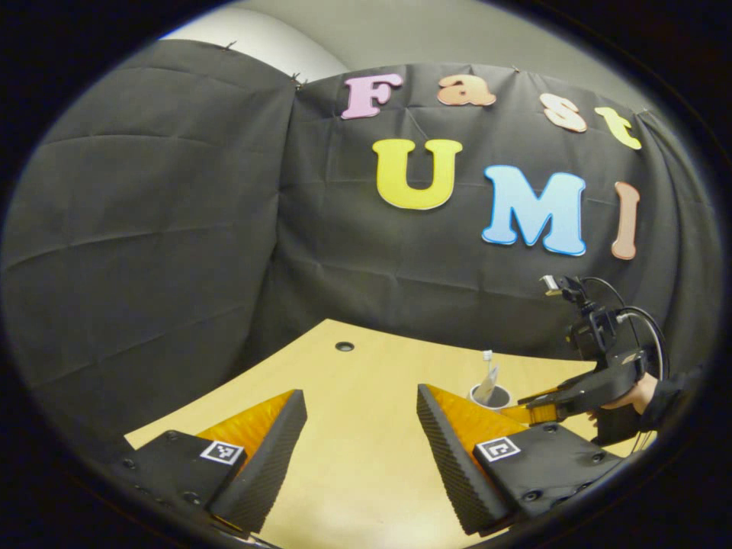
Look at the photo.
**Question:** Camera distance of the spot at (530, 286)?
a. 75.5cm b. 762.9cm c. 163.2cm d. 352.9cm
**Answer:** a

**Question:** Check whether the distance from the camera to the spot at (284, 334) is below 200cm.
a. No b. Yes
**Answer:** b

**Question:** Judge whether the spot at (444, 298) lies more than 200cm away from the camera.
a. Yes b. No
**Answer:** b

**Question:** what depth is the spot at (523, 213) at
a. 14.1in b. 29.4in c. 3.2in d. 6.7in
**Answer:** b

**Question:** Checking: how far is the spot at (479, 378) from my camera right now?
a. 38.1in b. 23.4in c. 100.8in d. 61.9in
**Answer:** b

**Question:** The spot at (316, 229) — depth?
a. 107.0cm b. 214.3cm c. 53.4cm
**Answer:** a

